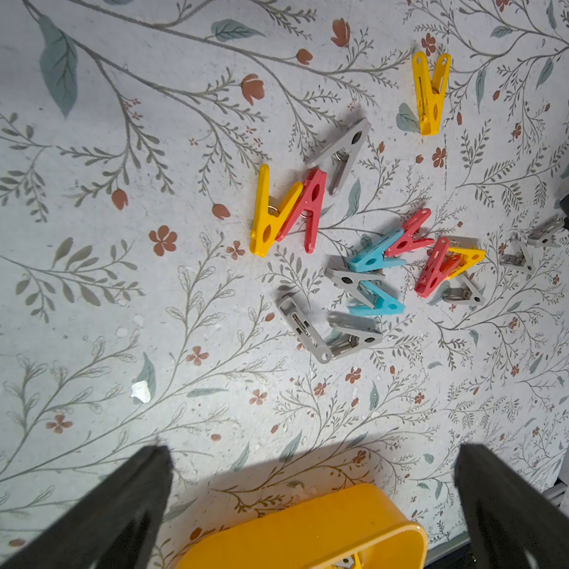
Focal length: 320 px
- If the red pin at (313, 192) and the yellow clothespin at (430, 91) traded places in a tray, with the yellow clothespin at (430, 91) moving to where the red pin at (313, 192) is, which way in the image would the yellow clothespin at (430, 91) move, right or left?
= left
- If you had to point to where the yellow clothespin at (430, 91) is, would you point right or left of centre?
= right
